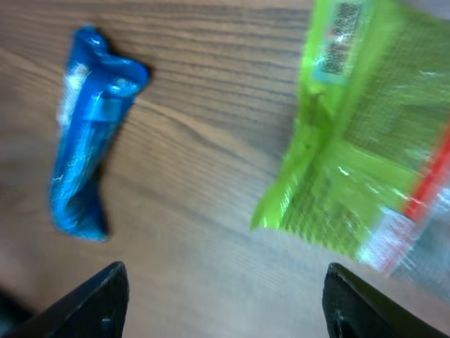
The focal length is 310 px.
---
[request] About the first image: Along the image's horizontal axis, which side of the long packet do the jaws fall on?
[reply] Left
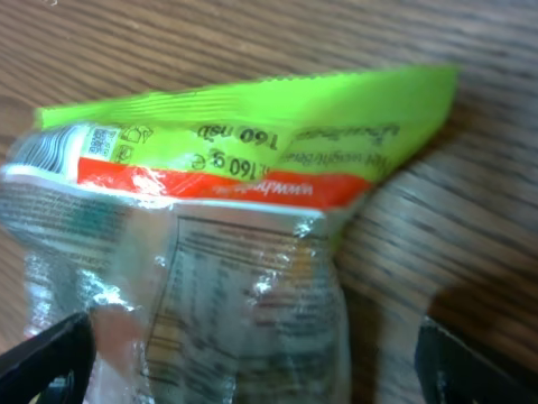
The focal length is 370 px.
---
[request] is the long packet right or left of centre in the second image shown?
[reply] Left
